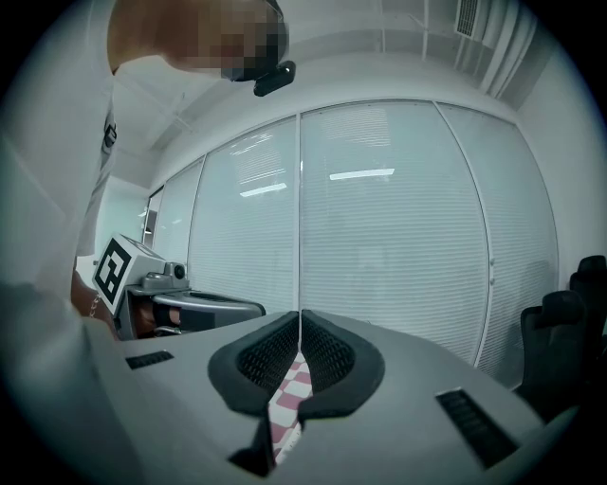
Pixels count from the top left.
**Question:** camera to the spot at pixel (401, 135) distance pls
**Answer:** Approx. 0.682 meters

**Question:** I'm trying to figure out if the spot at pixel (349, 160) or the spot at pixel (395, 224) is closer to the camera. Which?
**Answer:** The spot at pixel (395, 224)

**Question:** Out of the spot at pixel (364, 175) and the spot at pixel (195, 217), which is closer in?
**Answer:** The spot at pixel (364, 175)

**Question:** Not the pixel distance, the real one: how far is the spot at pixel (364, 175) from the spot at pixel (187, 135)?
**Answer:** Approx. 2.808 meters

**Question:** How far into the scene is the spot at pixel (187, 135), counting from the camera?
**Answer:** Approx. 1.653 meters

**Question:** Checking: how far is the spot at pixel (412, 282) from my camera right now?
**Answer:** Approx. 0.589 meters

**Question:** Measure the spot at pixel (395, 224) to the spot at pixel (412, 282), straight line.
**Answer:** Approx. 0.301 meters

